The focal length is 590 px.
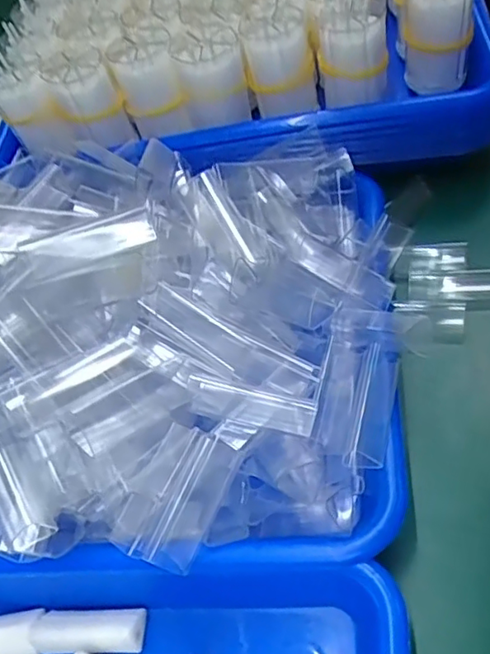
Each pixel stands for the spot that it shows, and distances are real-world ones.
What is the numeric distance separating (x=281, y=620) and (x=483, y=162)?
0.30m

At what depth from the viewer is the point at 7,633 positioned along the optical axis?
0.829ft

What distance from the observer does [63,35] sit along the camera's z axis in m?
0.42

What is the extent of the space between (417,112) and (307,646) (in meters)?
0.30

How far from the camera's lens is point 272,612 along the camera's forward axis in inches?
9.47

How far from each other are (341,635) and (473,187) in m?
0.28

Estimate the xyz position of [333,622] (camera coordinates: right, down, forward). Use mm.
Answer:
(37, 124, 231)

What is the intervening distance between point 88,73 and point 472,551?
34.6 cm

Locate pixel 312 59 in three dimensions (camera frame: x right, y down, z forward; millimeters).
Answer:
(44, -164, 387)

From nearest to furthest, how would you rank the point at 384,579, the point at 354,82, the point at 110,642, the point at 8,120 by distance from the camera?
the point at 384,579 → the point at 110,642 → the point at 354,82 → the point at 8,120

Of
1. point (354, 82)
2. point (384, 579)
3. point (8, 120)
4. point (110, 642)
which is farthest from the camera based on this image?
point (8, 120)

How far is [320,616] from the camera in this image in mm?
235

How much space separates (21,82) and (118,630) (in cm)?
33.5

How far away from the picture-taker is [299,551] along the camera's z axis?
8.99 inches

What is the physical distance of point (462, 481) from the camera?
0.871 feet

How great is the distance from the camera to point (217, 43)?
37.0 centimetres

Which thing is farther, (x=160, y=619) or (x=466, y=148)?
(x=466, y=148)

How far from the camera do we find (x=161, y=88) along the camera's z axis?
39.2 centimetres

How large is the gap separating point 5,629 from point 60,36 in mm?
360

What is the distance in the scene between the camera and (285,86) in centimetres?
38.9

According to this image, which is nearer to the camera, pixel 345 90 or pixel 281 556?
pixel 281 556

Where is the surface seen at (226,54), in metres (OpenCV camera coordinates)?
(-0.009, -0.158, 0.371)

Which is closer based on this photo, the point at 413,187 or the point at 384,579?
the point at 384,579
